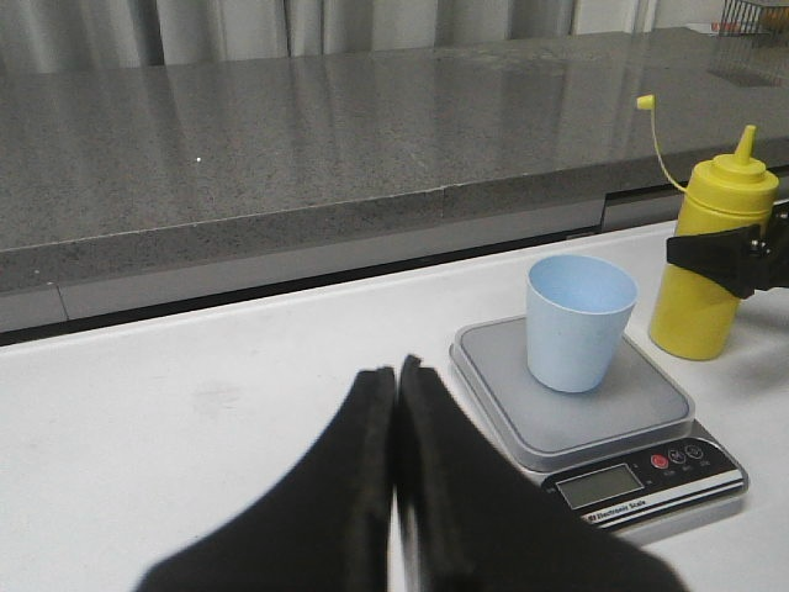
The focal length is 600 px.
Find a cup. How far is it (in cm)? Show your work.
Location: (582, 296)
Opposite edges: (581, 255), (581, 391)
Size in the image = 391 - 255 = 136 px
Real size ≈ 10.1 cm
Distance = focal length * real size / size in the image = 600 * 10.1 / 136 = 44.6 cm
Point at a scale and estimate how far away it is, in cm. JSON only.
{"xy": [620, 450], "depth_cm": 42.3}
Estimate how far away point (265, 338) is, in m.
0.56
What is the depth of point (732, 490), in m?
0.40
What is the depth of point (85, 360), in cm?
53.9
